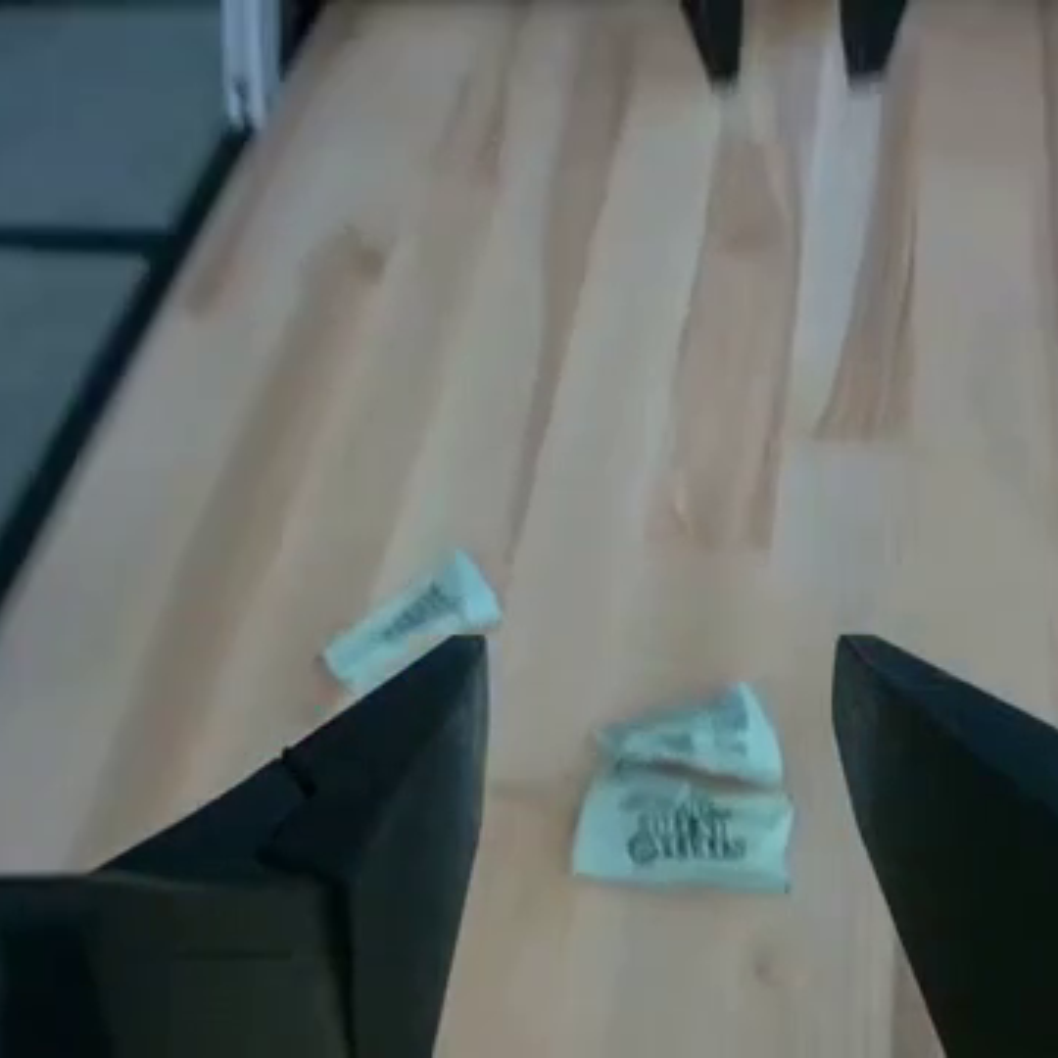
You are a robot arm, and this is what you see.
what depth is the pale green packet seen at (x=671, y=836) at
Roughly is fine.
27 centimetres
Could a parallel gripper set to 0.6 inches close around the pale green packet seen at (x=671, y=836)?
no
